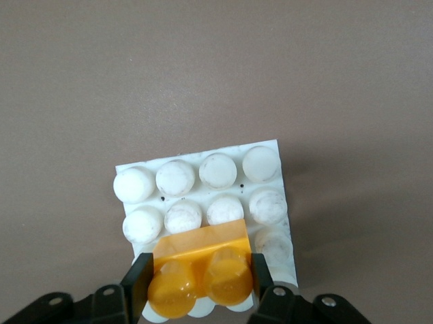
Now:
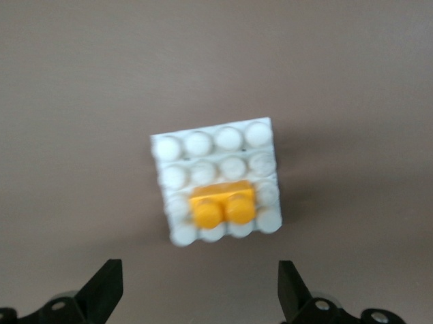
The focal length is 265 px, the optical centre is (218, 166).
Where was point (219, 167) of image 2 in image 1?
[205, 210]
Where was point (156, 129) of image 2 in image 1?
[124, 157]
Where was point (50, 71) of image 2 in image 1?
out of view
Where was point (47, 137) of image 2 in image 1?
out of view
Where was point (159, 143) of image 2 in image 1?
[120, 177]
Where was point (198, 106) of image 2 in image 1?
[177, 126]
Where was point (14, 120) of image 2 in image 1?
out of view
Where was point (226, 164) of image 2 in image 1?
[215, 206]
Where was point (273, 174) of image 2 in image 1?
[283, 220]
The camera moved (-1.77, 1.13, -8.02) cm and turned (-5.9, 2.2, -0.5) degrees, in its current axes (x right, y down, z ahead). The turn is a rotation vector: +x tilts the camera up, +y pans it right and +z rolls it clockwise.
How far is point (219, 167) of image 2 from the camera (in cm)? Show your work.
Match in image 1: (205, 210)
Lens distortion: small
With the camera's turn undone = (205, 210) rotated by (5.9, -2.2, 0.5) degrees = (195, 182)
Shift in x = 195 - 219 = -24 px
Pixels from centre = 195 - 218 = -23 px
Depth = (focal length * move right - pixels from centre * move ahead) / shift = (265 * (-1.77) - (-23) * (-8.02)) / (-24) = (-469.05 - 184.46) / (-24) = -653.51 / (-24) = 27.2 cm
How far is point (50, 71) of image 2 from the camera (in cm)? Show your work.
Match in image 1: out of view, so can't triangulate
Depth: about 27.0 cm
